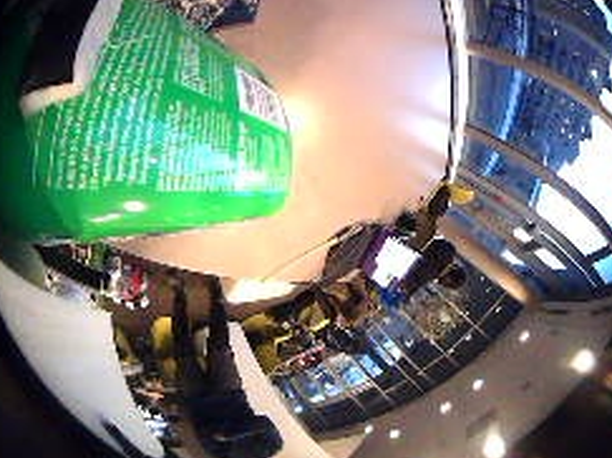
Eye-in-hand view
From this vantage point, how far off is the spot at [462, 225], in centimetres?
375 cm
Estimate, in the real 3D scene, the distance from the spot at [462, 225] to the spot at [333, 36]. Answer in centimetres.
509 cm
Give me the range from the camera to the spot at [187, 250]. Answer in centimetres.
37 cm
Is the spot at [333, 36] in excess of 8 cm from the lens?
yes
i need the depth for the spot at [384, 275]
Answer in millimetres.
902 mm
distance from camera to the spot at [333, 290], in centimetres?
178 cm
